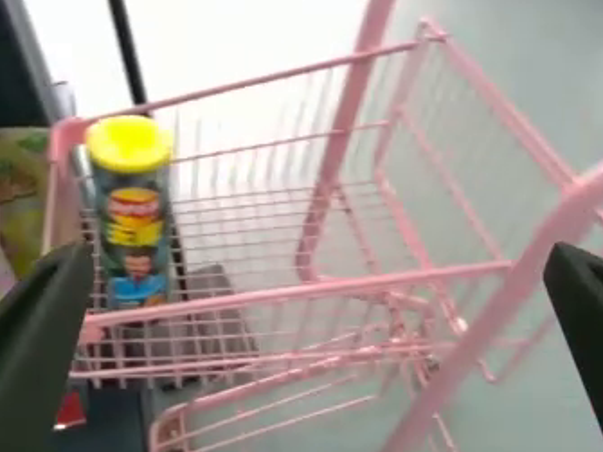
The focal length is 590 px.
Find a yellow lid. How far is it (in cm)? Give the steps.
Pixel: (126, 139)
Endpoints: (87, 144), (171, 144)
Span in pixels = 171 - 87 = 84 px
True span: about 6.5 cm
Depth = focal length * true span / span in pixels = 590 * 6.5 / 84 = 45.7 cm
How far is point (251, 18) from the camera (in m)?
2.22
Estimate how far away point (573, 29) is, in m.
2.33
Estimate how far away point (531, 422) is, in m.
1.20
